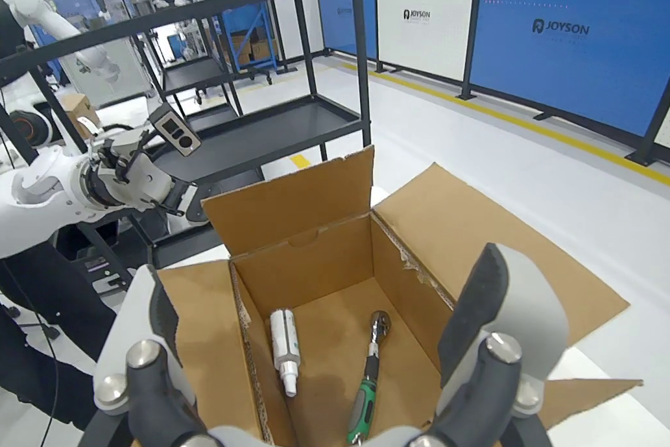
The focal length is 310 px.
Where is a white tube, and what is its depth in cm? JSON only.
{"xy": [284, 349], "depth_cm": 44.5}
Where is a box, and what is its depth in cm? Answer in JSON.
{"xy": [338, 253], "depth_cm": 52.4}
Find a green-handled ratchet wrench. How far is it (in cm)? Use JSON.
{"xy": [367, 377], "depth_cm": 41.9}
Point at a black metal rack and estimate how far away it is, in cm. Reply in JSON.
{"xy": [286, 115], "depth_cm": 99.8}
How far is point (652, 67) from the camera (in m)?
1.592
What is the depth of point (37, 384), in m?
0.660
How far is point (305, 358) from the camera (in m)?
0.477
